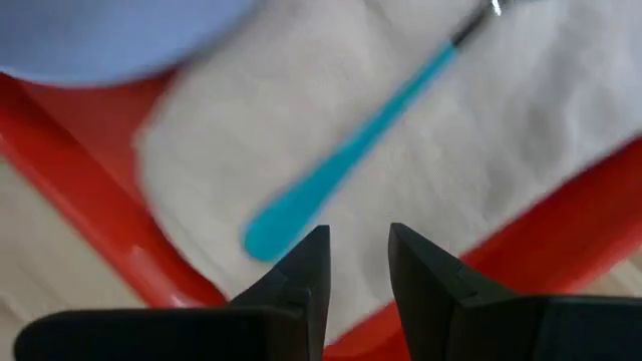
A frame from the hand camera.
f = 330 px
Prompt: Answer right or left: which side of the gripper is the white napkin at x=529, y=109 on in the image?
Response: right

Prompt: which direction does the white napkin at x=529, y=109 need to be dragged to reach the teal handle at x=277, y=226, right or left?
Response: left

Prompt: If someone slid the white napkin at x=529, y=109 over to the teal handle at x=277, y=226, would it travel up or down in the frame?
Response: down

